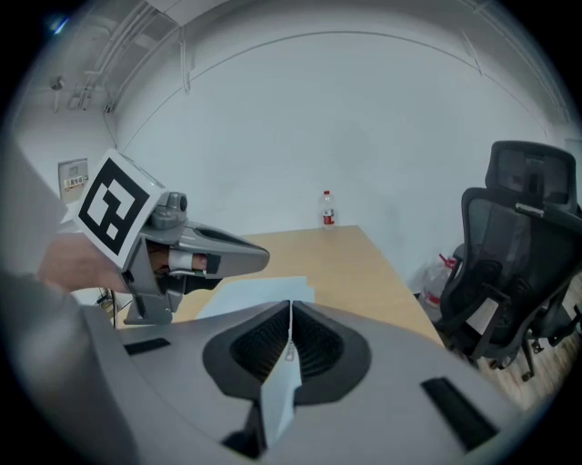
1. Range to the red cap near x=326, y=192? (Unit: inches) Round it. Write numbers in words.
thirty inches
2. Let me check the distance from the red cap near x=326, y=192 to the point at x=337, y=182. (Unit: inches) Round it. Write numbers in words.
four inches
3. Distance, the point at x=237, y=173 to the point at x=227, y=173? (Unit: inches) Round it. Write numbers in words.
three inches
4. how far away is the point at x=367, y=233 from the camera in this shot
(Unit: inches) Round it. Write numbers in words.
thirty-three inches
5. How far into the scene is the point at x=227, y=173, counting from the camera? (Unit: inches) Round it. Write numbers in words.
thirty-three inches
